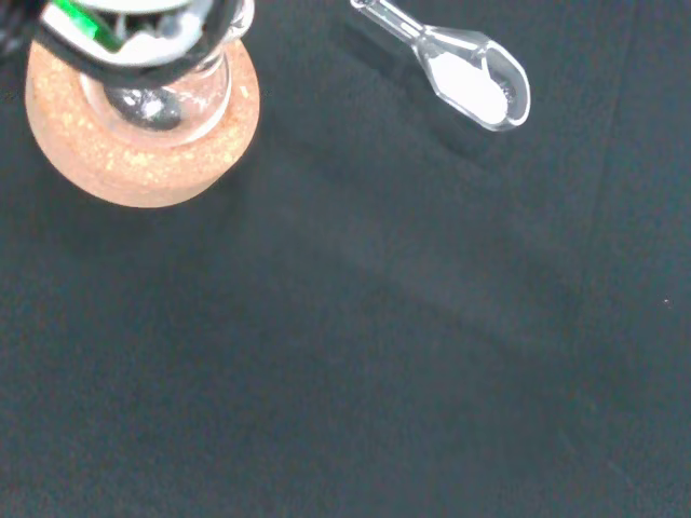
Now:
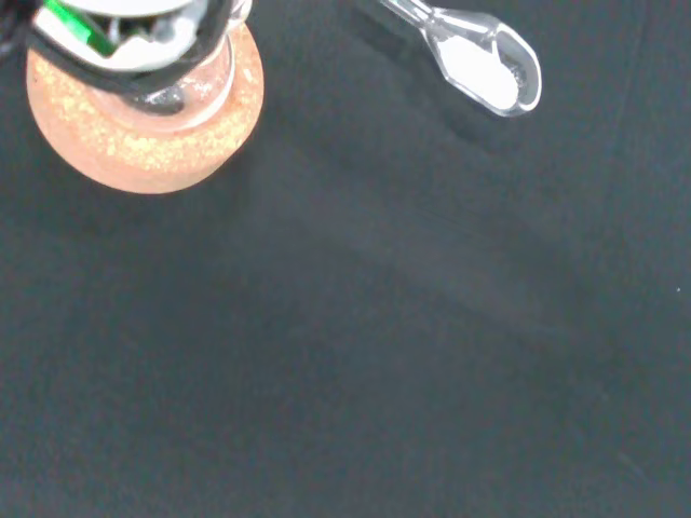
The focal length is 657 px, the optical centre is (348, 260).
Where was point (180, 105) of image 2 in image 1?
[178, 121]
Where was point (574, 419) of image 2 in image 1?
[566, 428]
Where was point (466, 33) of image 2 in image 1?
[457, 50]
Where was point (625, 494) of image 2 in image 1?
[616, 503]
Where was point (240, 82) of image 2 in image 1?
[236, 98]
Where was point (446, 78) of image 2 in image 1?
[437, 93]
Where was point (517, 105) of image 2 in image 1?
[506, 120]
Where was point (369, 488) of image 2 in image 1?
[365, 499]
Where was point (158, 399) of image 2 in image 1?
[155, 413]
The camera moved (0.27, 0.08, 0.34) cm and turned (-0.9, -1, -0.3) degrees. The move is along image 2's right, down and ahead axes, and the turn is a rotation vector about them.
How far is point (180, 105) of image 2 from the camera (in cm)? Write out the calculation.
Match in image 1: (178, 121)
Lens distortion: small
With the camera's turn undone = (178, 121) rotated by (0.9, 1, 0.3) degrees = (190, 110)
Shift in x = 190 - 180 = 10 px
Pixels from centre = 190 - 348 = -158 px
Depth = (focal length * move right - pixels from centre * move ahead) / shift = (657 * 0.27 - (-158) * 0.34) / 10 = (177.39 - (-53.72)) / 10 = 231.11 / 10 = 23.1 cm
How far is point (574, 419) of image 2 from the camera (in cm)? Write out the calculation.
Match in image 1: (566, 428)
Lens distortion: small
With the camera's turn undone = (566, 428) rotated by (0.9, 1, 0.3) degrees = (577, 419)
Shift in x = 577 - 574 = 3 px, too small to triangulate
Depth by eye ≈ 33.3 cm
